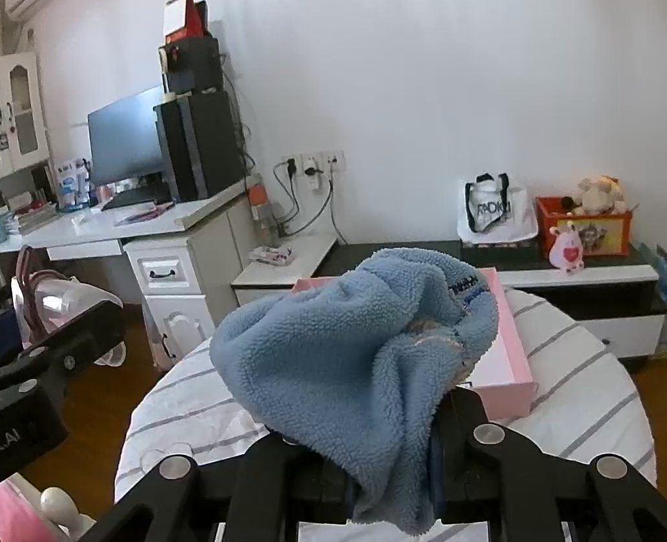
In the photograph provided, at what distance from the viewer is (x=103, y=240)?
1307 mm

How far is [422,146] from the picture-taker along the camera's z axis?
55.92 inches

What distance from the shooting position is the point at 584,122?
1193 mm

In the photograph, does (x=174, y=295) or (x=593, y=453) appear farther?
(x=174, y=295)

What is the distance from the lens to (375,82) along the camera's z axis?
1361 millimetres

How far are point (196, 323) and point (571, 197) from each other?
1.469m

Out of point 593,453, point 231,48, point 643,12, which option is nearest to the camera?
point 593,453

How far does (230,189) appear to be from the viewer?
1.461 metres

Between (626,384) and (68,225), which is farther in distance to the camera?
(68,225)

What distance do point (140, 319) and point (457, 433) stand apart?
7.673ft

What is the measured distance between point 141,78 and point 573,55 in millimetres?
1872

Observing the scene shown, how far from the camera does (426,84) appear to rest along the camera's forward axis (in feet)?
4.310

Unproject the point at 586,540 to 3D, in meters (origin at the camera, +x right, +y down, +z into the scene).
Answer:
(0.045, 0.053, 0.052)

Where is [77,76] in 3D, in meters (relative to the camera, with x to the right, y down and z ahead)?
(-1.467, -1.033, 1.703)

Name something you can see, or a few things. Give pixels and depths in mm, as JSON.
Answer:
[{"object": "low cabinet", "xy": [590, 287], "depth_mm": 1098}, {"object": "table", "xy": [577, 378], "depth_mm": 364}, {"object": "pink box", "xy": [509, 358], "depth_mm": 420}, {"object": "crumpled light blue fleece cloth", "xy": [343, 352], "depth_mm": 88}]

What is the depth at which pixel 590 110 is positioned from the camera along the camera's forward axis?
1165mm

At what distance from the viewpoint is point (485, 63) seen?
121.7 cm

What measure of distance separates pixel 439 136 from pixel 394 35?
1.379 feet
